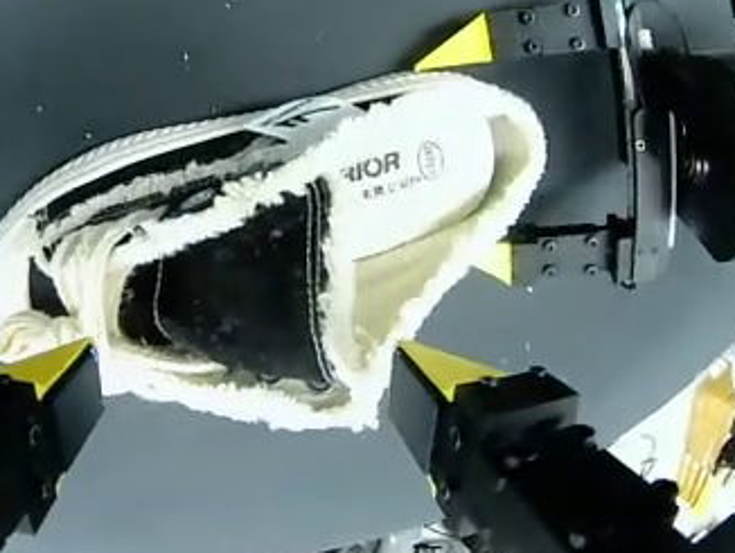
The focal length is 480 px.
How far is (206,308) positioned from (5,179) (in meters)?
0.150

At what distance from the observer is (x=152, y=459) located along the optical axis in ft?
0.893

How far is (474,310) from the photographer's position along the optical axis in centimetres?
26.6

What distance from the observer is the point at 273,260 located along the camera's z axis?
0.123 meters

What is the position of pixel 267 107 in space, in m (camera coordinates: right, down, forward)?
(-0.043, -0.075, 0.199)

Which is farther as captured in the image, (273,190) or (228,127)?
(228,127)

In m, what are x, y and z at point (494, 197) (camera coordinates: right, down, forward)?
(0.056, -0.031, 0.199)

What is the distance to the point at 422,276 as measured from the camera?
18.5 cm

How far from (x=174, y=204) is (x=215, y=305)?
0.033 m

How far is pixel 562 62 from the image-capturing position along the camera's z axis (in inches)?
8.65

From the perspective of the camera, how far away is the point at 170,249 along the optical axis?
12.6 cm

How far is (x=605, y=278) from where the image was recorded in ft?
0.922

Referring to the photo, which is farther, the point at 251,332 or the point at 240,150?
the point at 240,150

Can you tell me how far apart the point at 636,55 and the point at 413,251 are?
129 millimetres

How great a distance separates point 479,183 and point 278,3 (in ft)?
0.393

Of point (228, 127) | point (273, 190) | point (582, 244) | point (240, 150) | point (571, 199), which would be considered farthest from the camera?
point (571, 199)

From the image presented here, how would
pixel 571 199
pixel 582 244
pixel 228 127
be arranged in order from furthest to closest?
pixel 571 199
pixel 582 244
pixel 228 127

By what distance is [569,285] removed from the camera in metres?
0.275

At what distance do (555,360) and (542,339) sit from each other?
24mm

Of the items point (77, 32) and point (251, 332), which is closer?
point (251, 332)

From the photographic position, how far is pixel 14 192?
0.187 metres

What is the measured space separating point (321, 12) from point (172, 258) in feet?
0.425

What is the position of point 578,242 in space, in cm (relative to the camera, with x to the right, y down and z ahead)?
(9.6, -1.1, 20.2)
